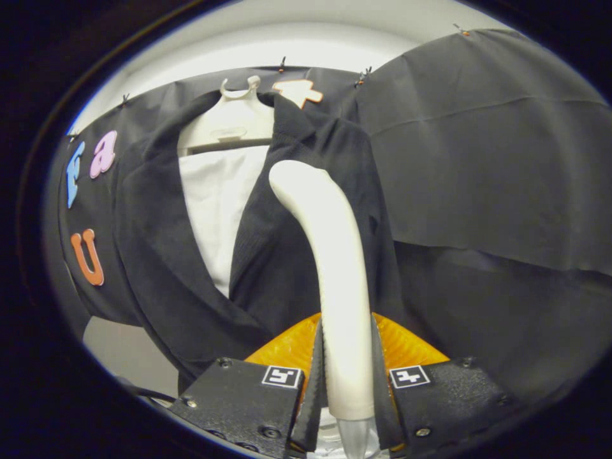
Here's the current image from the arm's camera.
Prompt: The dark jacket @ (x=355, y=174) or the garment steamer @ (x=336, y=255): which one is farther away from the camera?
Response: the dark jacket

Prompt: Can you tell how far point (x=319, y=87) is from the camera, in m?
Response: 0.676 meters

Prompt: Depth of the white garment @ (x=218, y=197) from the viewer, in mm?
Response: 217 millimeters

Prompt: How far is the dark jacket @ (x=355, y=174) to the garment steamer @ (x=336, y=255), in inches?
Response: 6.5 inches

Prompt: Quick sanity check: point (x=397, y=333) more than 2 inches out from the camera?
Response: yes

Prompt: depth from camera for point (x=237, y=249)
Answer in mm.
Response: 209 millimeters

